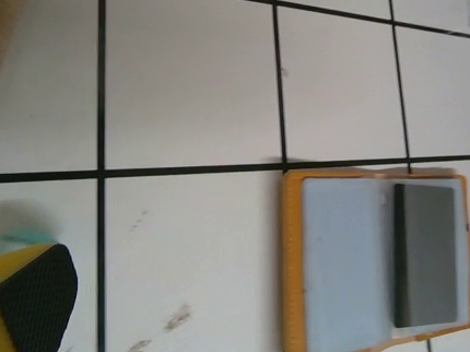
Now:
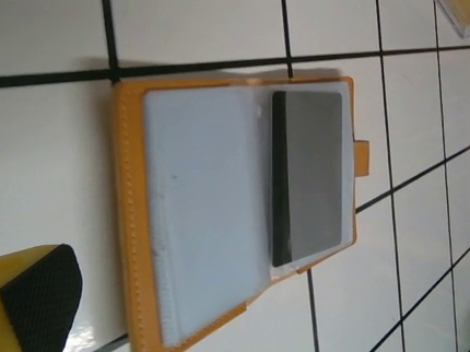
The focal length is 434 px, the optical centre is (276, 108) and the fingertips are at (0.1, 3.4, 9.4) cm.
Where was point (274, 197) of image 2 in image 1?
[395, 268]
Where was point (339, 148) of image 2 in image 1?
[452, 234]
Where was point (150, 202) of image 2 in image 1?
[303, 254]
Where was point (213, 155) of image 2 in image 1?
[348, 227]
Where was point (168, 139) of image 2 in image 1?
[317, 212]
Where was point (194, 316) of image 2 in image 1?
[330, 346]
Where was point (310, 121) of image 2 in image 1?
[426, 210]
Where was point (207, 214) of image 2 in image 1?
[342, 271]
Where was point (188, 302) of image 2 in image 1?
[326, 334]
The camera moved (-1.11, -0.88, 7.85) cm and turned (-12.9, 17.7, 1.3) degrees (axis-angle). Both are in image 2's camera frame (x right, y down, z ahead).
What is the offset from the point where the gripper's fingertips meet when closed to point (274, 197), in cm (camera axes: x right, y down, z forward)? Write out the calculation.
Same point in image 1: (395, 268)
Lens distortion: small
With the camera's turn undone = (395, 268) rotated by (12.9, -17.7, -1.3) degrees = (257, 159)
Parallax in y = 159 − 197 = -38 px
Pixels from centre = 159 − 108 = 51 px
Depth = (focal length × move down − pixels from centre × move ahead) ÷ parallax = (434 × (-0.88) − 51 × 7.85) ÷ (-38) = (-381.92 − 400.35) ÷ (-38) = -782.27 ÷ (-38) = 20.6 cm
Right of the camera = (x − centre x) × depth ÷ focal length = (274 − 276) × 20.6 ÷ 434 = -0.1 cm
Down from the camera = (y − centre y) × depth ÷ focal length = (197 − 108) × 20.6 ÷ 434 = 4.2 cm
From the fingertips = (right, down, depth) − fingertips = (-0.1, 4.2, 20.6) − (0.1, 3.4, 9.4) = (-0.2, 0.8, 11.2) cm
Between the fingers? no
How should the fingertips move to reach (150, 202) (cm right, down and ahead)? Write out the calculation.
Same point in image 1: (303, 254)
Lens distortion: small
With the camera's turn undone = (303, 254) rotated by (12.9, -17.7, -1.3) degrees = (170, 154)
Parallax in y = 154 − 202 = -48 px
Pixels from centre = 154 − 108 = 46 px
Depth = (focal length × move down − pixels from centre × move ahead) ÷ parallax = (434 × (-0.88) − 46 × 7.85) ÷ (-48) = (-381.92 − 361.1) ÷ (-48) = -743.02 ÷ (-48) = 15.5 cm
Right of the camera = (x − centre x) × depth ÷ focal length = (150 − 276) × 15.5 ÷ 434 = -4.5 cm
Down from the camera = (y − centre y) × depth ÷ focal length = (202 − 108) × 15.5 ÷ 434 = 3.4 cm
From the fingertips = (right, down, depth) − fingertips = (-4.5, 3.4, 15.5) − (0.1, 3.4, 9.4) = (-4.6, 0.0, 6.1) cm
Between the fingers? no
